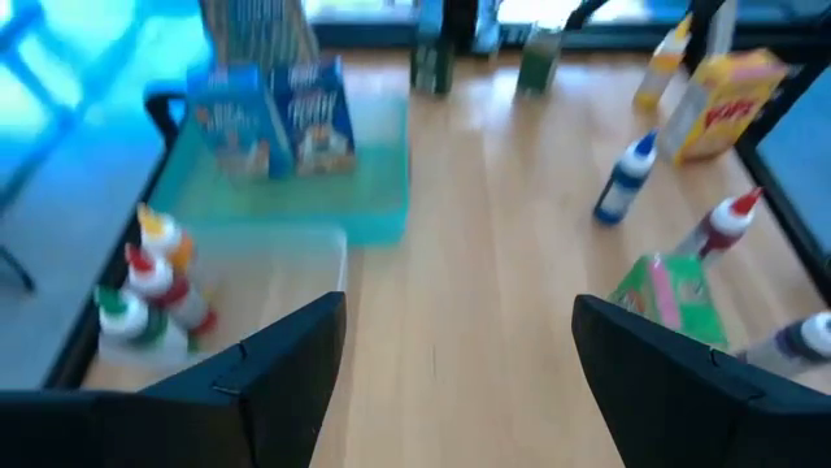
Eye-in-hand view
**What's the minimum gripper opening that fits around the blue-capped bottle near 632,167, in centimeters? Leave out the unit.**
3.2

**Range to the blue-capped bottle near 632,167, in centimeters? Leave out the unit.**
40.9

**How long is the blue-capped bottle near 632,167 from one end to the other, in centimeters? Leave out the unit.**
11.3

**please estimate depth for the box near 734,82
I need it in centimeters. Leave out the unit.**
43.9

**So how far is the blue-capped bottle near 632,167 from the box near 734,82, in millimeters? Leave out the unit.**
158

